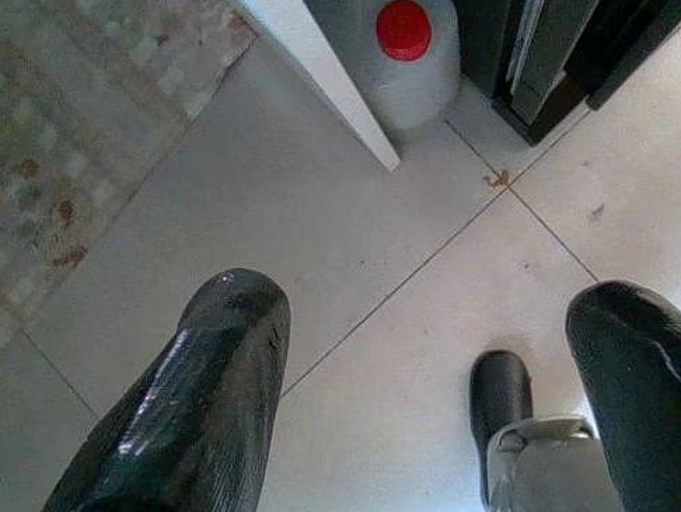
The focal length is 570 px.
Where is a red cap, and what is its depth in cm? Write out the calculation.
Position in the image: (393, 41)
Edge pixels: (376, 30), (430, 30)
Size in pixels = 430 - 376 = 54 px
Physical size ≈ 4.4 cm
Distance from the camera = focal length × physical size / size in pixels = 570 × 4.4 / 54 = 46.4 cm
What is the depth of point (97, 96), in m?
0.724
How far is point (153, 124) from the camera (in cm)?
71.6
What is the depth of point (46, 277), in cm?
74.0
